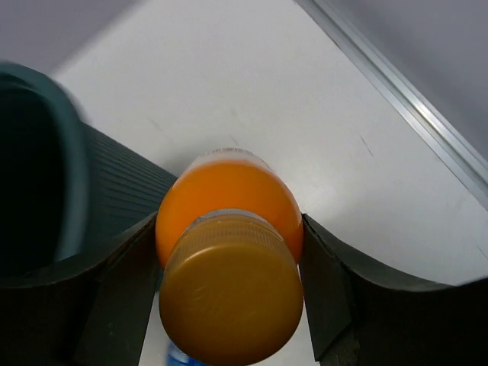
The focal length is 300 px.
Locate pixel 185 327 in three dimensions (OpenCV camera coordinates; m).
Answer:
(-0.016, 0.038, 0.080)

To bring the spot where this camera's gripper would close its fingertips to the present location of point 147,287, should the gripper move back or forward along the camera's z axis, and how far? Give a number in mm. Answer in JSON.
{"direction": "back", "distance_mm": 33}

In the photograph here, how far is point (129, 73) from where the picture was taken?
49.9 cm

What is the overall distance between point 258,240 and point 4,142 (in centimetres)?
31.6

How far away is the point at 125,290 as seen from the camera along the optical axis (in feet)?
0.31

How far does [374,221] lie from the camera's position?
34.7 cm

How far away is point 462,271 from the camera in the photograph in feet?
1.02

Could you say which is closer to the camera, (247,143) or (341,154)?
(341,154)

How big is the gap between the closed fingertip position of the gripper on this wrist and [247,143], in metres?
0.27

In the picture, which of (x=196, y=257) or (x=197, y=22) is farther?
(x=197, y=22)

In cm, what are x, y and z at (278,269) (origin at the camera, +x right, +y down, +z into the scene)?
(0.9, 2.2, 8.0)

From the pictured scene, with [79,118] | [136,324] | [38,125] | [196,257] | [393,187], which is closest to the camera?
[196,257]

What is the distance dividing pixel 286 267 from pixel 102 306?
0.05m

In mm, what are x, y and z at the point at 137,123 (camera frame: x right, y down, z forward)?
(-169, -103, 474)

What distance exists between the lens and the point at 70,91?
532 millimetres

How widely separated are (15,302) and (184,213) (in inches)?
2.46

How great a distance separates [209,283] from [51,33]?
58.8cm

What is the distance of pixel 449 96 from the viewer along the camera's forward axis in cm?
35.0

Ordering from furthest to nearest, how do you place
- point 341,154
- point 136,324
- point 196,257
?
point 341,154 > point 136,324 > point 196,257

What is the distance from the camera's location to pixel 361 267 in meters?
0.08

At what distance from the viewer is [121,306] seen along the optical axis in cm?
9.2

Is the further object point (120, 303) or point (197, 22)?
point (197, 22)

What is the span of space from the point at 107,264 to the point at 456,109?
41.2 centimetres

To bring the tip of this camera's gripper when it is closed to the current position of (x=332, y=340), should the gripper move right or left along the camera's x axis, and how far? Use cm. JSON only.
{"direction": "right", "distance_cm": 3.3}

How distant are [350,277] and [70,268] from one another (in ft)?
0.24

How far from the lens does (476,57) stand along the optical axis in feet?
0.94

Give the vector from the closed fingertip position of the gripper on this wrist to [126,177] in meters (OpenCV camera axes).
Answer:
(-0.090, -0.025, 0.095)
